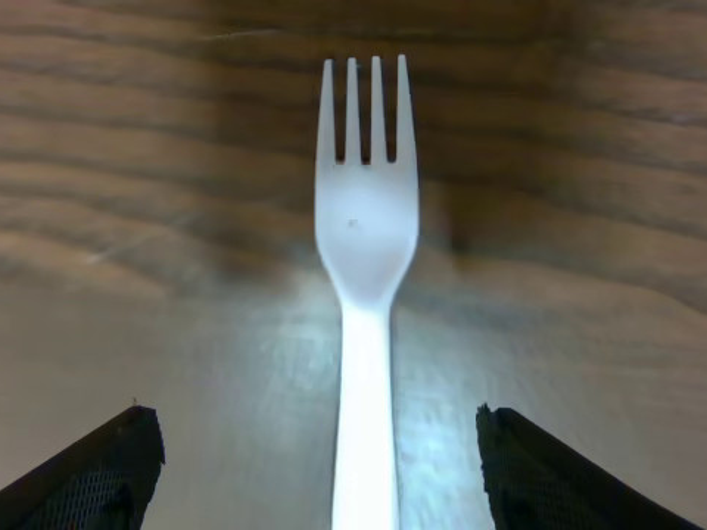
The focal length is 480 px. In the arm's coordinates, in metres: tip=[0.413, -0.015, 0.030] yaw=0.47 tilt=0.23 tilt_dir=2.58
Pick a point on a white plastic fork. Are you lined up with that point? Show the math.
White plastic fork: at (366, 296)
Where the gripper would land: (325, 354)
Offset right in the picture ≈ 0.010 m
Offset up in the picture ≈ 0.017 m
Picture right, in the arm's axes = (cos(yaw), sin(yaw)) = (cos(0.47), sin(0.47)) = (0.892, 0.453)
Picture up, in the arm's axes = (-sin(yaw), cos(yaw)) = (-0.453, 0.892)
Move = offset right × picture right + offset up × picture up = 0.010 × (0.892, 0.453) + 0.017 × (-0.453, 0.892) = (0.001, 0.020) m
New position = tip + move = (0.413, -0.015) + (0.001, 0.020) = (0.414, 0.005) m
Distance to move = √(0.001² + 0.020²) = 0.02002 m
Lined up (within 0.02 m)? 0.02002 ≥ 0.02, so no
